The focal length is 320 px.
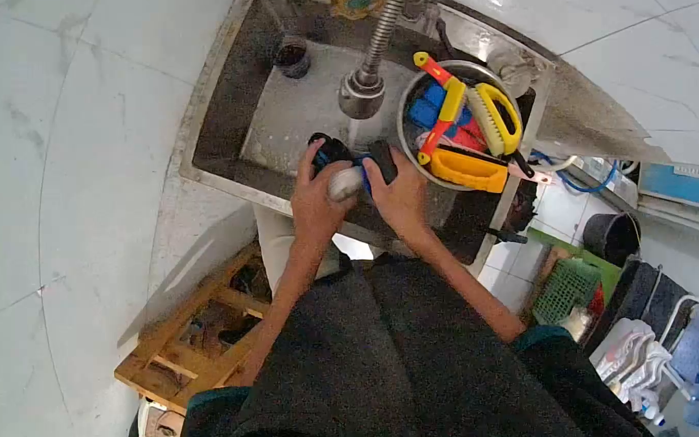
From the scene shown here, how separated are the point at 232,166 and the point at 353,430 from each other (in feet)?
1.833

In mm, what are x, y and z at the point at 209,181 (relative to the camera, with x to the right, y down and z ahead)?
(-253, -69, 530)

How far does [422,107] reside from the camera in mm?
476

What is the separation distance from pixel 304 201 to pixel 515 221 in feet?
3.577

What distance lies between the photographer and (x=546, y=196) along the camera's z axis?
4.035 ft

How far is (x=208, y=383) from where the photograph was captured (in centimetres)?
51.6

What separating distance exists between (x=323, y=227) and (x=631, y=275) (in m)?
0.872

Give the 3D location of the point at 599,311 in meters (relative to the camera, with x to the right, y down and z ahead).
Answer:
(0.718, 0.261, 0.667)

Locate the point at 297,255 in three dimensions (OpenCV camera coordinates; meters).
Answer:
(-0.075, 0.053, 0.448)

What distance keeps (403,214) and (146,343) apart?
1.949 feet

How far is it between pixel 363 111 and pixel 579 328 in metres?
0.861

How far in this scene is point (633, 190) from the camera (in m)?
1.030

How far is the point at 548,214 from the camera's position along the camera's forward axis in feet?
4.089

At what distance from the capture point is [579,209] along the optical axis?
120.6cm

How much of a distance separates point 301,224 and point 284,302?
0.369 ft

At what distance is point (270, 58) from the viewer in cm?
59.9

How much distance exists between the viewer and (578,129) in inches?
28.57

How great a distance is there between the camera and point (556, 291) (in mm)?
1077
